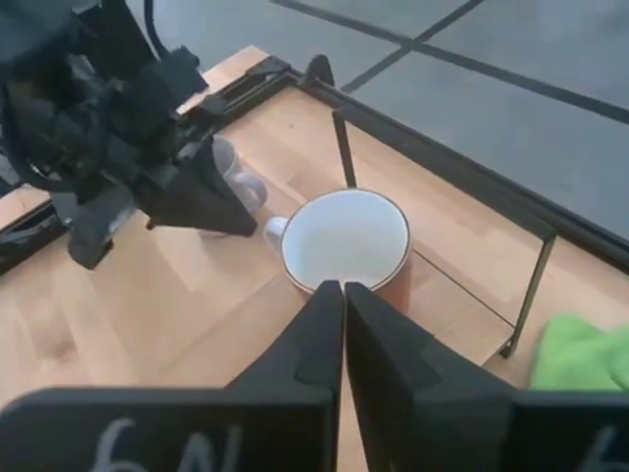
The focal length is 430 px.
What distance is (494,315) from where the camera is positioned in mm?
369

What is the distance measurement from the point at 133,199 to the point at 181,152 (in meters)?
0.06

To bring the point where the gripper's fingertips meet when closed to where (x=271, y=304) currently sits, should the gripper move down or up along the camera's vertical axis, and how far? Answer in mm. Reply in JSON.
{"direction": "down", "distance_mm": 52}

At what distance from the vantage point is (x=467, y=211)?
0.50 metres

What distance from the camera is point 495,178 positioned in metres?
0.51

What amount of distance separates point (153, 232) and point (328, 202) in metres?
0.36

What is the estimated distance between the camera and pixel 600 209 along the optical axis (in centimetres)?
147.0

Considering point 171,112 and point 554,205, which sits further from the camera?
point 554,205

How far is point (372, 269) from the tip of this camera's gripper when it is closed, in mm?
192

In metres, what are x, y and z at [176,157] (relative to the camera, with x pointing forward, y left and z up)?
(0.313, 0.103, 0.058)

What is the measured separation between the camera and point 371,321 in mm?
82

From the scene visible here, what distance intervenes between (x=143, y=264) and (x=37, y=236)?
198mm

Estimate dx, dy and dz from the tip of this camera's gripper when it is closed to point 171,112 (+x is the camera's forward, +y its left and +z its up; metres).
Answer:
(0.181, 0.107, 0.104)

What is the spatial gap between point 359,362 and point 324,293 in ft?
0.06

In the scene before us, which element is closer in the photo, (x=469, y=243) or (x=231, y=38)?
(x=469, y=243)

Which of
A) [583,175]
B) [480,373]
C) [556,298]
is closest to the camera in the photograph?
[480,373]

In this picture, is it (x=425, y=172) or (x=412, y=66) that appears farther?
(x=412, y=66)

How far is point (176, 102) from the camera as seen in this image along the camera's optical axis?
0.28 meters

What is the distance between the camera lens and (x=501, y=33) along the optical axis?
2.25 metres

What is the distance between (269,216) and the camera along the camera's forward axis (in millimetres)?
562

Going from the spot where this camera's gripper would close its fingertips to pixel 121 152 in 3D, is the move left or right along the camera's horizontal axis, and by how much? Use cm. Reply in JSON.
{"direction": "left", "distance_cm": 14.3}

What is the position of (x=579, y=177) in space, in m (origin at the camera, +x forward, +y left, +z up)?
(1.566, -0.971, 0.213)

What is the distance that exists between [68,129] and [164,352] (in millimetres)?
281

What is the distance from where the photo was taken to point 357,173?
58.2 centimetres

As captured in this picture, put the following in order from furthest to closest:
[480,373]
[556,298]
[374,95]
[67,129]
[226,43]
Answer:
[226,43] > [374,95] > [556,298] > [67,129] > [480,373]

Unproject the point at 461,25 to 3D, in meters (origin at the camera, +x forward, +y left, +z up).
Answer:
(2.389, -0.828, 1.182)

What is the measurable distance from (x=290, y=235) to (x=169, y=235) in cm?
32.8
